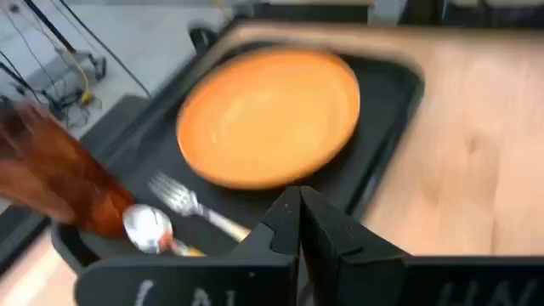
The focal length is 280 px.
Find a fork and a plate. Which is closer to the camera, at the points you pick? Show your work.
Fork: pixel (171, 191), depth ≈ 38.1 cm
Plate: pixel (269, 117), depth ≈ 42.5 cm
Compare the depths: 38.1 < 42.5
Answer: fork
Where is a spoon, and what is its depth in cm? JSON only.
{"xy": [148, 224], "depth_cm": 33.1}
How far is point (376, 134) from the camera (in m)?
0.359
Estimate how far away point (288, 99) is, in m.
0.432
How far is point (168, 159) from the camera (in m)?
0.424
